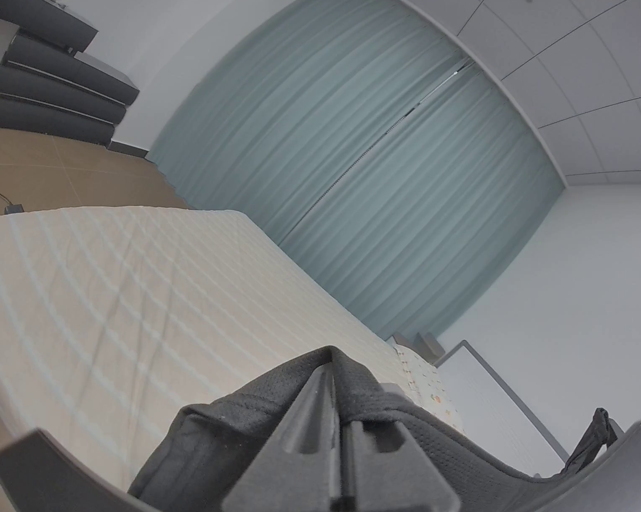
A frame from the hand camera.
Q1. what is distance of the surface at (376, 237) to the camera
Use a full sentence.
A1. The estimated depth of the surface at (376, 237) from the camera is 1.73 metres.

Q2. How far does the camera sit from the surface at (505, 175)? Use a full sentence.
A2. From the viewpoint of this photo, the surface at (505, 175) is 1.52 metres away.

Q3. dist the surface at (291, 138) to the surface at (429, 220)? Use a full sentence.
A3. The direct distance between the surface at (291, 138) and the surface at (429, 220) works out to 1.32 metres.

